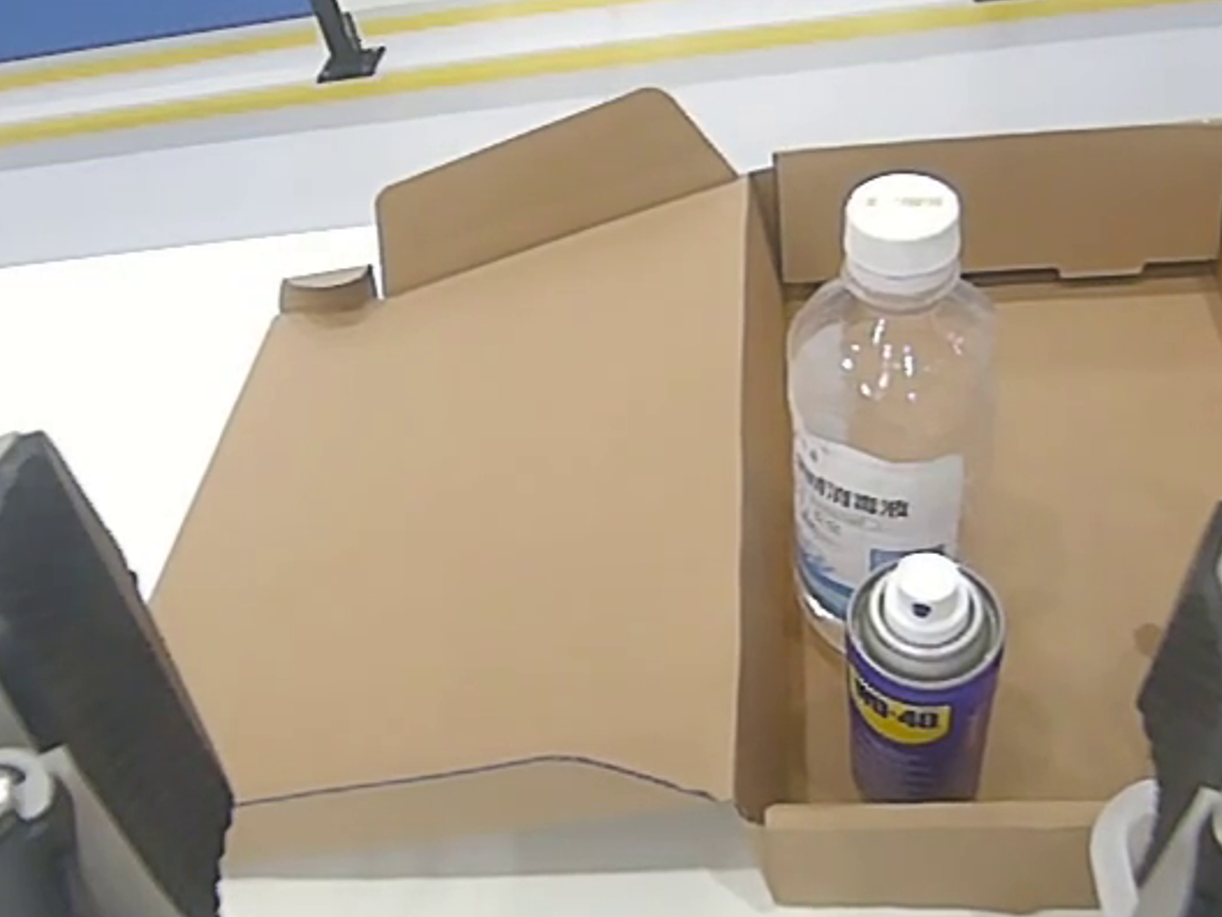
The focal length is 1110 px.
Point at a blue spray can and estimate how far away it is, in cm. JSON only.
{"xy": [926, 670], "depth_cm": 29.8}
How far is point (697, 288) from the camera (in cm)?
47.0
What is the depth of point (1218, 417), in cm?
45.6
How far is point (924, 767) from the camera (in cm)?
32.6
